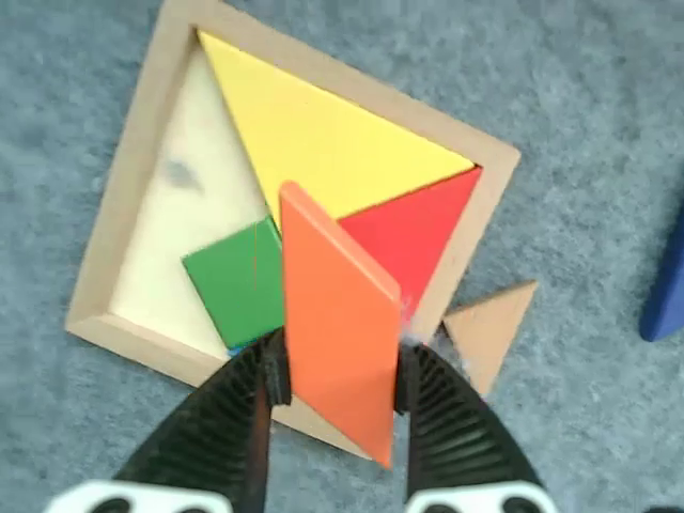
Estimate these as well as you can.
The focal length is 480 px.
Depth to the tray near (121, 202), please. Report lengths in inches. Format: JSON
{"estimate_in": 6.4}

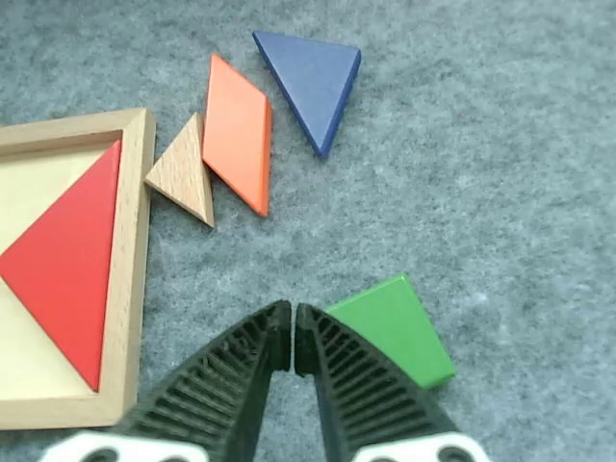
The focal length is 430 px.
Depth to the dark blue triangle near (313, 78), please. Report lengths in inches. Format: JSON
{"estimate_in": 6.6}

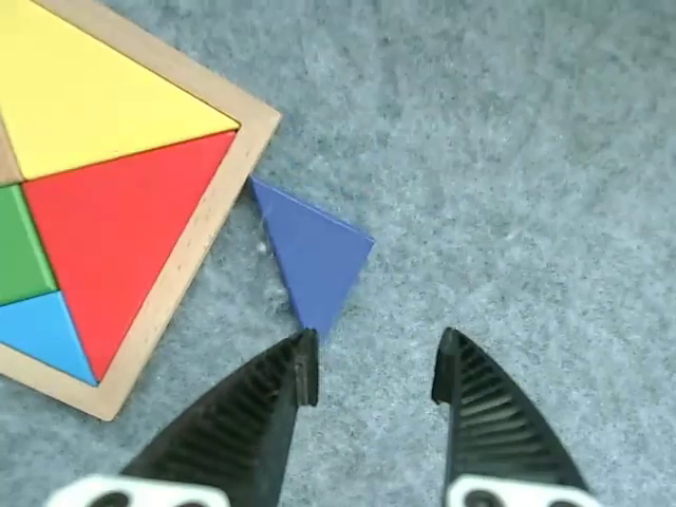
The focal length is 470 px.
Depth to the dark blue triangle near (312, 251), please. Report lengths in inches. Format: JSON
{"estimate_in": 6.5}

